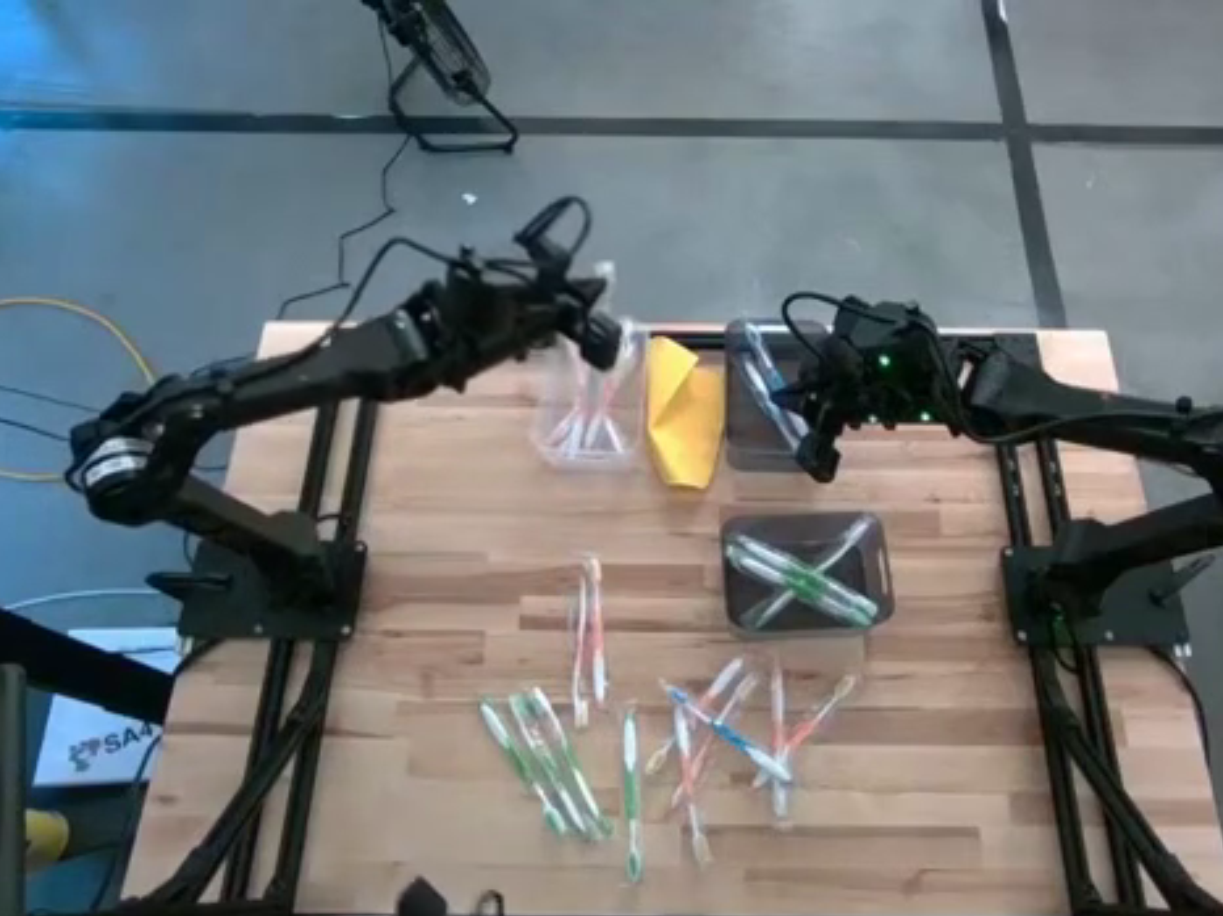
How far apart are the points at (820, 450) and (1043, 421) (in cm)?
21.0
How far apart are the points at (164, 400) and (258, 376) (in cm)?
7.1
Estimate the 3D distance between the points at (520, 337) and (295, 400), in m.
0.21
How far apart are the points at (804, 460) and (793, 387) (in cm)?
11.3
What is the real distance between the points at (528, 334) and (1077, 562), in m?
0.62
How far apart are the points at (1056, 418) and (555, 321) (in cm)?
48.0
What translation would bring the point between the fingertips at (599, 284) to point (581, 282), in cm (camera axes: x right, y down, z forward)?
-1.8, 0.3, -2.4
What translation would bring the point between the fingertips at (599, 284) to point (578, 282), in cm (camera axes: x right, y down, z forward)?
-2.0, 0.3, -2.6
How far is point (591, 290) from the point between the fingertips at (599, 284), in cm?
3.4
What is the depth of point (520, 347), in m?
0.82
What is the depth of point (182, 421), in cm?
65.3
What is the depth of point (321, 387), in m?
0.71
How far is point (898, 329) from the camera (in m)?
0.76
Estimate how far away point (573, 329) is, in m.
0.85
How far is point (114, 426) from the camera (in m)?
0.69
